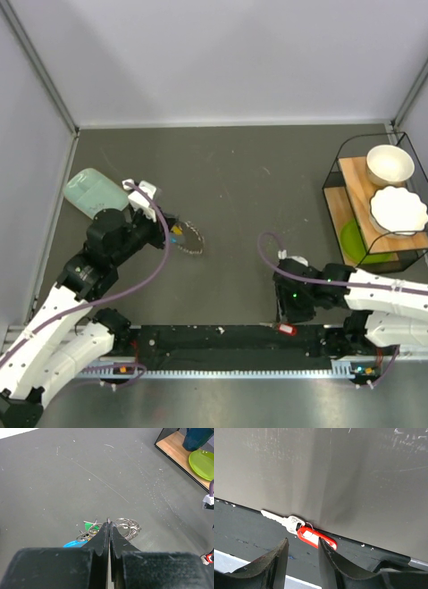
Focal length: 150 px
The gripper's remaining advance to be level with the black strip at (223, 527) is 0.05 metres.
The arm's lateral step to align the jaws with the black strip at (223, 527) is 0.11 metres left.
